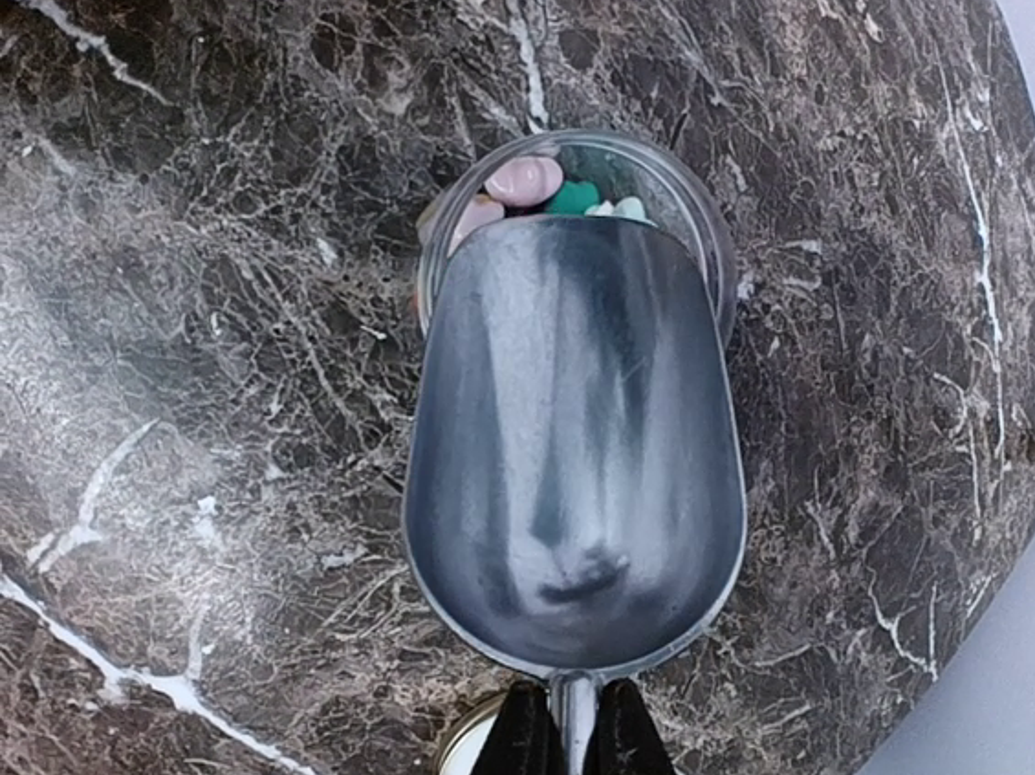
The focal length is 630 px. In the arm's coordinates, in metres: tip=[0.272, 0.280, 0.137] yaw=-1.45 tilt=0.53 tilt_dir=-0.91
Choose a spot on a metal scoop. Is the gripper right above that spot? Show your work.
Metal scoop: pixel (576, 510)
Spot straight below the gripper: (405, 485)
Gap right in the image ≈ 0.007 m
Gap up in the image ≈ 0.030 m (as if seen from straight overhead; perspective puts the point's pixel below the landing spot)
Image right, in the arm's axes = (cos(yaw), sin(yaw)) = (cos(-1.45), sin(-1.45)) = (0.121, -0.993)
Image up, in the arm's axes = (-sin(yaw), cos(yaw)) = (0.993, 0.121)
Move = gap right × image right + gap up × image up = 0.007 × (0.121, -0.993) + 0.030 × (0.993, 0.121) = (0.031, -0.003) m
Goal = tip + move = (0.272, 0.280) + (0.031, -0.003) = (0.303, 0.277) m
Distance to move = √(0.031² + (-0.003)²) = 0.031 m
Lined up (within 0.02 m)? 0.031 ≥ 0.02, so no
